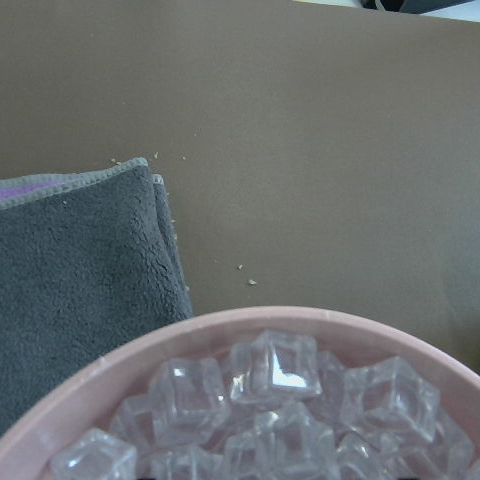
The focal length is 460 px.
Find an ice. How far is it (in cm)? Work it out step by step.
Position in the image: (99, 457)
Edges: (57, 454), (136, 454)
Span in the image = 136 − 57 = 79 px
Real span ≈ 2.6 cm
Depth = focal length × real span ÷ span in the image = 460 × 2.6 ÷ 79 = 15.1 cm
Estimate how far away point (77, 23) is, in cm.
27.9
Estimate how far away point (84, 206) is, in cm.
23.5
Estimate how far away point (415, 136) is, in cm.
28.9
